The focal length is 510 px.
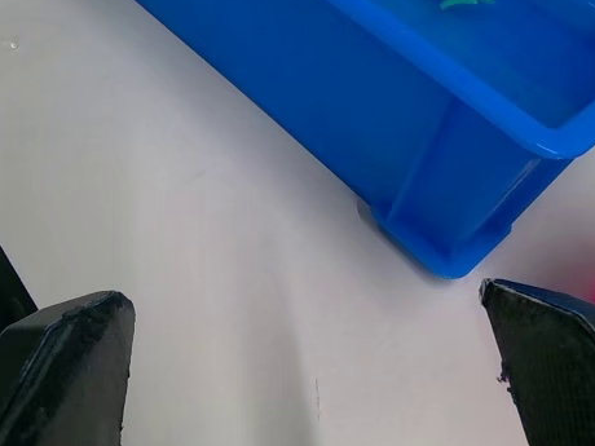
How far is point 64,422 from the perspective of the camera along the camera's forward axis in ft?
0.199

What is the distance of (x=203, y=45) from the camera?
279 mm

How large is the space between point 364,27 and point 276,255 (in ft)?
0.335

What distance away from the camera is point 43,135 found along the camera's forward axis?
0.829ft

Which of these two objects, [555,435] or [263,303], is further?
[263,303]

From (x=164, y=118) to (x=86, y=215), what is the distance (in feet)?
0.224

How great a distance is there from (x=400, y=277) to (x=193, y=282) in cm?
9.2

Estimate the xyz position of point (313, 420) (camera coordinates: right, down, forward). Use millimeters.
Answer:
(6, 77, 193)

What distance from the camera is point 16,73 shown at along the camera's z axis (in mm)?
274

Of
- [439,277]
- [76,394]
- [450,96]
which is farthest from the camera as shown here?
[439,277]

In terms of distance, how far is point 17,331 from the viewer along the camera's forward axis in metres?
0.068

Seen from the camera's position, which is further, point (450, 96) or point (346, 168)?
point (346, 168)

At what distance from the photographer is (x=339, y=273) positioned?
22.8 centimetres

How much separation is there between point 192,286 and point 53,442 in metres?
0.160

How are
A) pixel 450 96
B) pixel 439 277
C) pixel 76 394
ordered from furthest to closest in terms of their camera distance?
pixel 439 277, pixel 450 96, pixel 76 394

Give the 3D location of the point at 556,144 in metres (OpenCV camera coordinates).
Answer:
(0.077, -0.023, 0.156)

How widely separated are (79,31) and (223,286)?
0.608 feet

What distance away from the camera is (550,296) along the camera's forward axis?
8.4 centimetres

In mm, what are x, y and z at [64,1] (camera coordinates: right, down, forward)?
(-142, -134, 304)

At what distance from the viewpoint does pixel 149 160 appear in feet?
0.819

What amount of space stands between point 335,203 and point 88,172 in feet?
0.398

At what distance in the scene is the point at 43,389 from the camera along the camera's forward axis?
2.28 inches

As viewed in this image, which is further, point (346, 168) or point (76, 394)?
point (346, 168)
